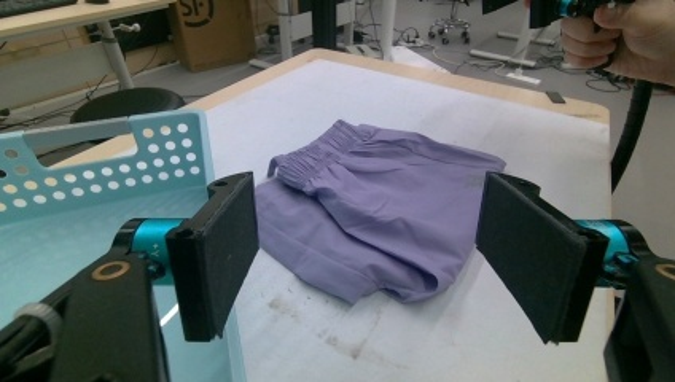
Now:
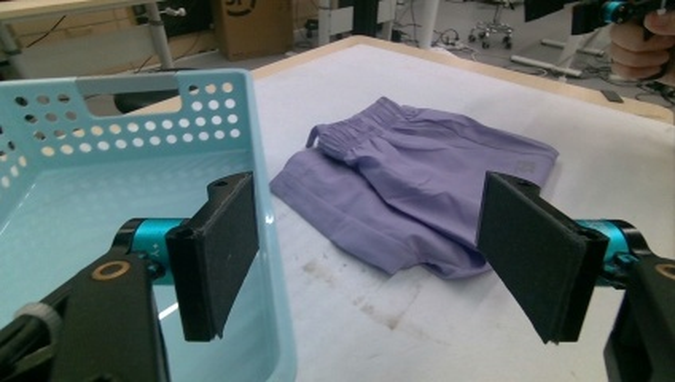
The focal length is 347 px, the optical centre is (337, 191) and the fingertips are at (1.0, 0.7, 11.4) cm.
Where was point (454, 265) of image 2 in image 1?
[410, 289]
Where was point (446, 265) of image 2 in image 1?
[403, 289]
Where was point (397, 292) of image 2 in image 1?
[359, 320]
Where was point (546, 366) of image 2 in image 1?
[496, 379]
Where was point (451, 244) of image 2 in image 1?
[406, 269]
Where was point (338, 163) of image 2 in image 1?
[298, 193]
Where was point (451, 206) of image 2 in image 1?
[405, 230]
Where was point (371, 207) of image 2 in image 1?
[330, 238]
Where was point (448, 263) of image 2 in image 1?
[405, 288]
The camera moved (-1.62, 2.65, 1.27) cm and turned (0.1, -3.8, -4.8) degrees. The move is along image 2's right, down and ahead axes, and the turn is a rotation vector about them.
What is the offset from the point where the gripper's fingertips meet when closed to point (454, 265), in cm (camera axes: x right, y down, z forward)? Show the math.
Same point in image 1: (410, 289)
Lens distortion: small
Corrected for the turn = (410, 289) rotated by (-0.1, 3.8, 4.8) degrees = (426, 298)
Disparity in y = 298 - 265 = 33 px
Pixels from centre = 298 - 191 = 107 px
Depth = (focal length * move down - pixels from centre * move ahead) / disparity = (347 * 2.65 - 107 * 1.27) / 33 = (919.55 - 135.89) / 33 = 783.66 / 33 = 23.7 cm
Right of the camera = (x - centre x) * depth / focal length = (454 - 337) * 23.7 / 347 = 8.0 cm
Down from the camera = (y - centre y) * depth / focal length = (265 - 191) * 23.7 / 347 = 5.1 cm
From the fingertips = (right, down, depth) - fingertips = (8.0, 5.1, 23.7) - (1.0, 0.7, 11.4) = (7.0, 4.4, 12.3) cm
Would closing now pinch that exact spot? no
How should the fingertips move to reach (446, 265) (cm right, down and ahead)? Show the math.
Same point in image 1: (403, 289)
Lens distortion: small
Corrected for the turn = (403, 289) rotated by (-0.1, 3.8, 4.8) degrees = (419, 297)
Disparity in y = 297 - 265 = 32 px
Pixels from centre = 297 - 191 = 106 px
Depth = (focal length * move down - pixels from centre * move ahead) / disparity = (347 * 2.65 - 106 * 1.27) / 32 = (919.55 - 134.62) / 32 = 784.93 / 32 = 24.5 cm
Right of the camera = (x - centre x) * depth / focal length = (446 - 337) * 24.5 / 347 = 7.7 cm
Down from the camera = (y - centre y) * depth / focal length = (265 - 191) * 24.5 / 347 = 5.2 cm
From the fingertips = (right, down, depth) - fingertips = (7.7, 5.2, 24.5) - (1.0, 0.7, 11.4) = (6.7, 4.5, 13.1) cm
Would closing now pinch that exact spot? no
